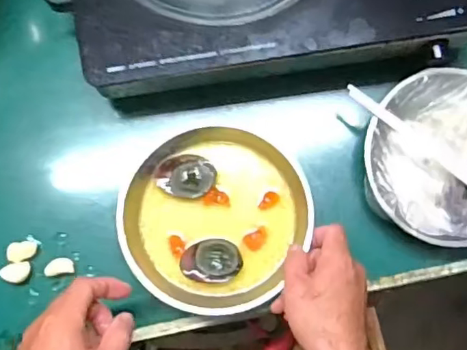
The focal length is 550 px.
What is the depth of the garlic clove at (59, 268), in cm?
52.0
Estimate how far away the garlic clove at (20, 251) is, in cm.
51.8
